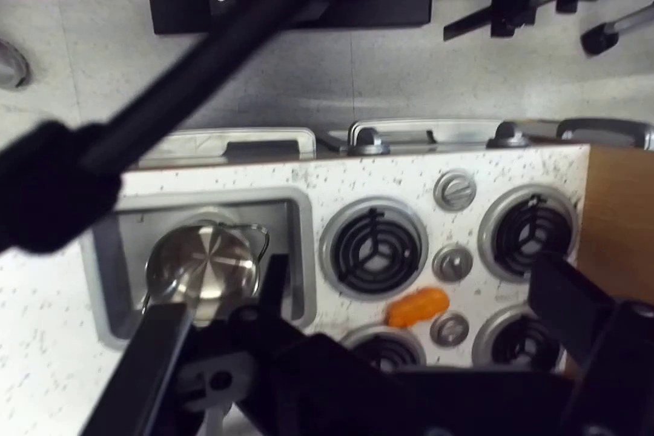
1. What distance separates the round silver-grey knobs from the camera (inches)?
23 inches
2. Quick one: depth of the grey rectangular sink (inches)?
21 inches
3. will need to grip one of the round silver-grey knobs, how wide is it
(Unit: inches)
2 inches
